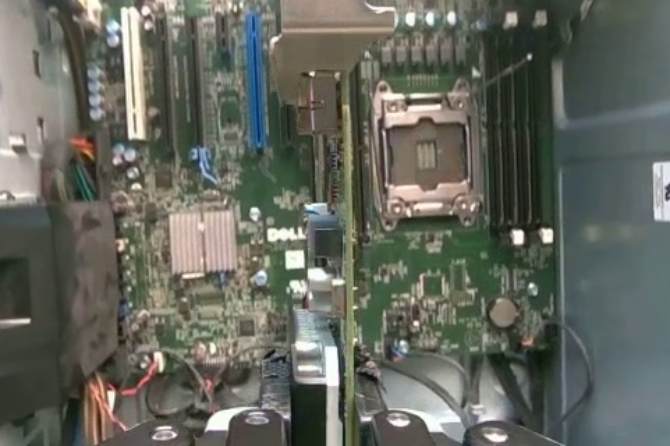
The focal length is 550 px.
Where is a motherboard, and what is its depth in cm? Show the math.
Pixel: (213, 181)
Edges: (106, 172), (549, 126)
Apparent size = √((549 - 106)² + (172 - 126)²) = 445 px
Real size ≈ 31.6 cm
Depth = focal length × real size / apparent size = 550 × 31.6 / 445 = 39.1 cm
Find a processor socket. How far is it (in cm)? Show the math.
Pixel: (426, 165)
Edges: (423, 93), (429, 217)
Apparent size = √((429 - 423)² + (217 - 93)²) = 124 px
Real size ≈ 8.7 cm
Depth = focal length × real size / apparent size = 550 × 8.7 / 124 = 38.6 cm
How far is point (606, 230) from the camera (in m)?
0.33
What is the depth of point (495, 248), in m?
0.40
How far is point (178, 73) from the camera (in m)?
0.38
